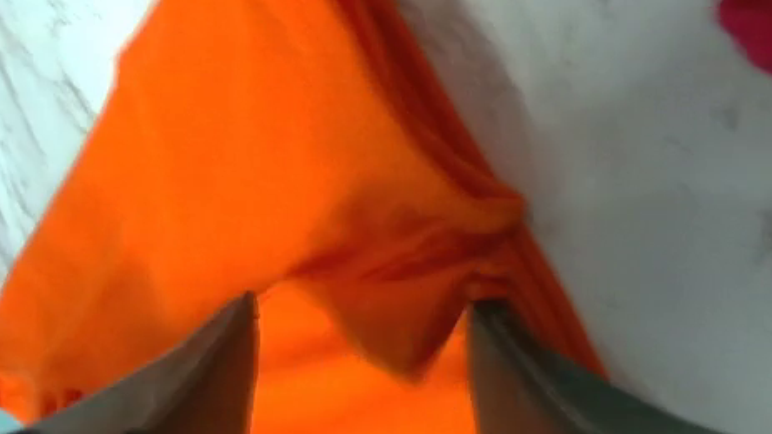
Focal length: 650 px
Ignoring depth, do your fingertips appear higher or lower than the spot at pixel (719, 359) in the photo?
higher
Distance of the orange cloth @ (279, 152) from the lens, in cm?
about 17.7 centimeters
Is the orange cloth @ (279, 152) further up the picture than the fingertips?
yes
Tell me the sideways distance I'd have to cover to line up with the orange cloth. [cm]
left by 2.2 centimeters
